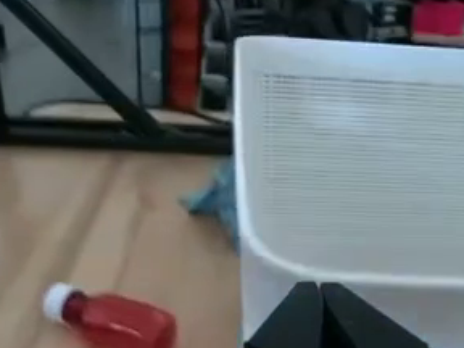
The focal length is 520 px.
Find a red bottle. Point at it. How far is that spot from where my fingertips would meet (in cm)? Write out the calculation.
Where the fingertips would meet: at (315, 303), depth ~ 10.9 cm
Red bottle: at (124, 324), depth ~ 38.3 cm
Forward = object depth - fingertip depth = 38.3 - 10.9 = 27.4 cm
Right of the fingertips ~ -11.4 cm
Down from the fingertips ~ 6.3 cm
Distance = sqrt(forward**2 + right**2 + down**2) = sqrt(27.4**2 + (-11.4)**2 + 6.3**2) = 30.3 cm
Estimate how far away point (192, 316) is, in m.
0.433
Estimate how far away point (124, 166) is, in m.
0.671
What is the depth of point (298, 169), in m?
0.400
